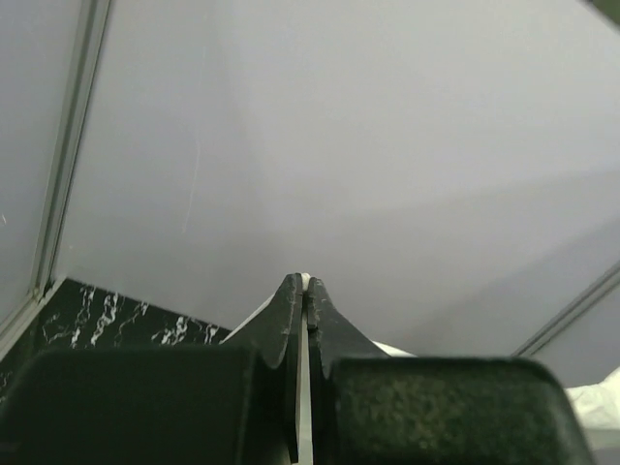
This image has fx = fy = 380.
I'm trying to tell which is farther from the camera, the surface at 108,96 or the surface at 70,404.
the surface at 108,96
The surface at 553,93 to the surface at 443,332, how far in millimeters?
619 mm
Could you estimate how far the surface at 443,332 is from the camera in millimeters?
1003 mm
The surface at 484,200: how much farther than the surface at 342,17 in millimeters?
197 mm
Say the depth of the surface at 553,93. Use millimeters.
665 mm
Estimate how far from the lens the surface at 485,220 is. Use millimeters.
811 mm
